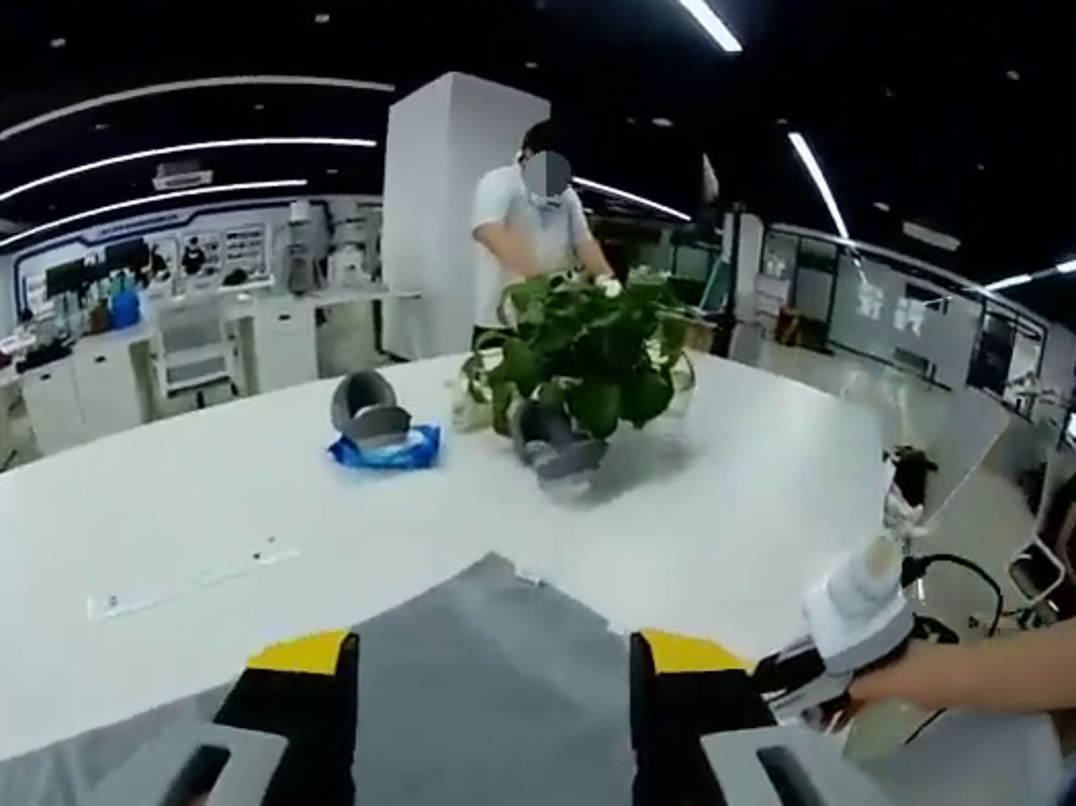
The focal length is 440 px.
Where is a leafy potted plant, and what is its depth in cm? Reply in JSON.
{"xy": [592, 350], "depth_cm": 60.8}
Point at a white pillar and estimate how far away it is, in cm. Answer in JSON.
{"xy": [459, 125], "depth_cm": 266.7}
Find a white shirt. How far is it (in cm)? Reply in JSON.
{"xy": [555, 226], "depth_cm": 152.0}
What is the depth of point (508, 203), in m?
1.39
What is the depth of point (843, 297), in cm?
465.6
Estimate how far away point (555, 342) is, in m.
0.63
